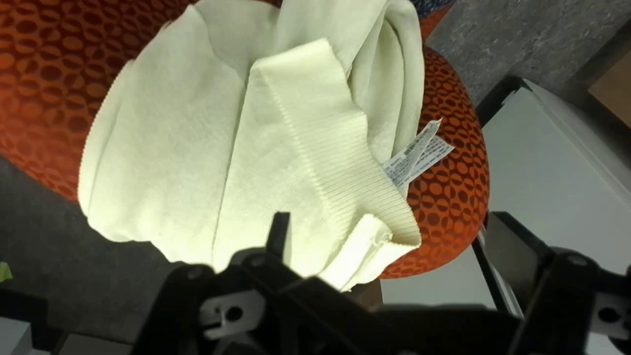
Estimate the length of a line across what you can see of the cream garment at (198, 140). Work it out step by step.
Real size ≈ 26.6 cm
Edges: (88, 138), (404, 145)
Apparent size = √((404 - 88)² + (145 - 138)²) = 316 px
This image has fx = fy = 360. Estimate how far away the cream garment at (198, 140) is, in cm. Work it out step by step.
Depth = focal length · real size / apparent size = 360 · 26.6 / 316 = 30.3 cm
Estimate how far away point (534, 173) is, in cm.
99.4
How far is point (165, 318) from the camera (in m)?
0.09
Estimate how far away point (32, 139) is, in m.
0.26
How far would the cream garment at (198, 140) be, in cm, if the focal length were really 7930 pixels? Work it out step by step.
Depth = focal length · real size / apparent size = 7930 · 26.6 / 316 = 667.5 cm
